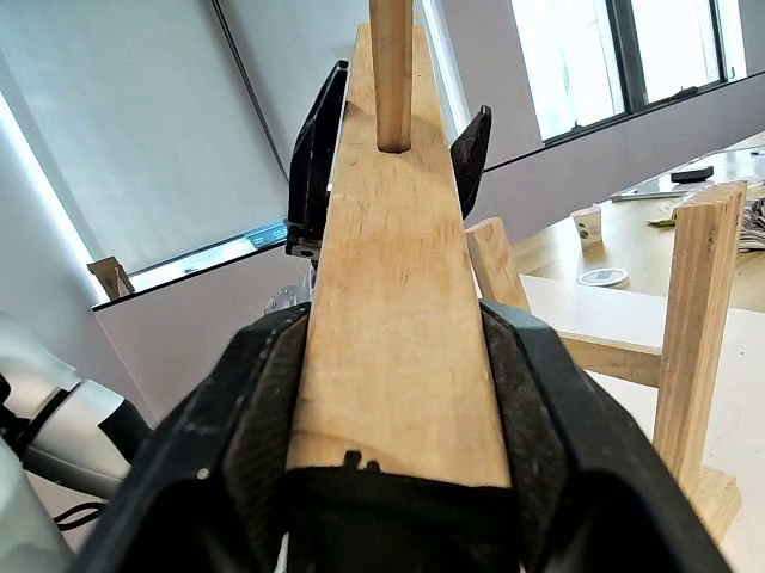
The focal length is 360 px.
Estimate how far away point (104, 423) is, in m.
0.316
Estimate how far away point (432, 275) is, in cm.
9.5
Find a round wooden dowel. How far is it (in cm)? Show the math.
Location: (392, 59)
Edges: (374, 76), (411, 76)
Size in the image = 411 - 374 = 37 px
Physical size: about 1.1 cm
Depth = focal length * physical size / size in the image = 360 * 1.1 / 37 = 10.7 cm
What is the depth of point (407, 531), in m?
0.064
